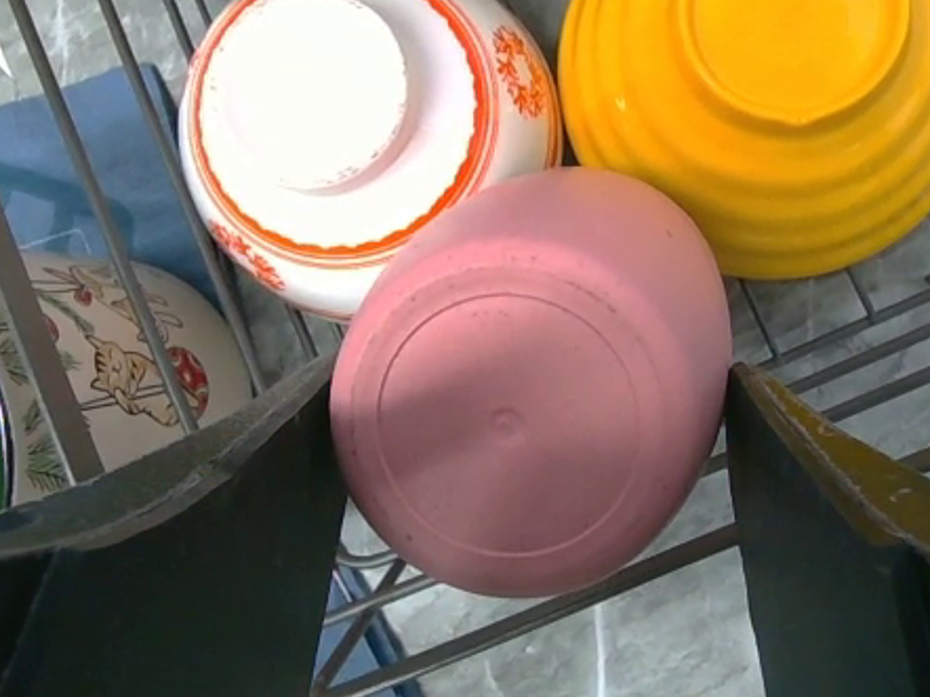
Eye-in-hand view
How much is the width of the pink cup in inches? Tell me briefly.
The width of the pink cup is 3.0 inches.
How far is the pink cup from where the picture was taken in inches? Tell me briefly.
In this image, the depth of the pink cup is roughly 4.5 inches.
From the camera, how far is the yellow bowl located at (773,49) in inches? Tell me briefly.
From the lens, the yellow bowl located at (773,49) is about 8.0 inches away.
